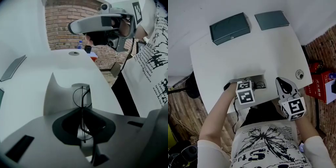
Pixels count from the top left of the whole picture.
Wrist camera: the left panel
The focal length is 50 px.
the point at <87, 49>/the point at <86, 61> farther from lens: the point at <87, 49>
farther object (the point at <92, 54> | the point at <38, 78>): the point at <92, 54>
distance camera to the point at <50, 53>: 26.8 centimeters
real distance the point at <92, 54> to the point at <50, 53>: 82.2 centimeters
distant one of the point at <67, 82>, the point at <115, 76>: the point at <115, 76>
true distance the point at <115, 76> to the point at <67, 82>: 179.4 centimeters
